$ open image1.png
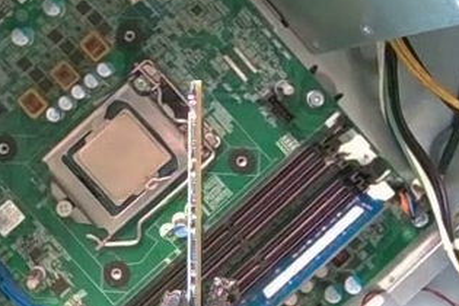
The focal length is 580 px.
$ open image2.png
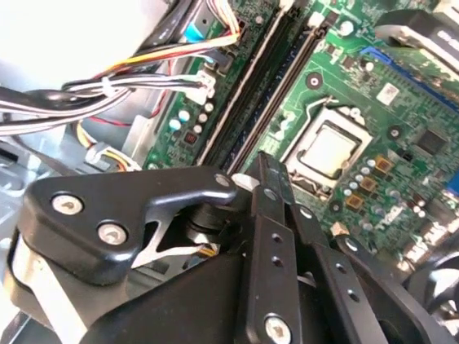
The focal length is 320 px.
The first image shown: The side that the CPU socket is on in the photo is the left.
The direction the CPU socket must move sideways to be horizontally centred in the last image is left.
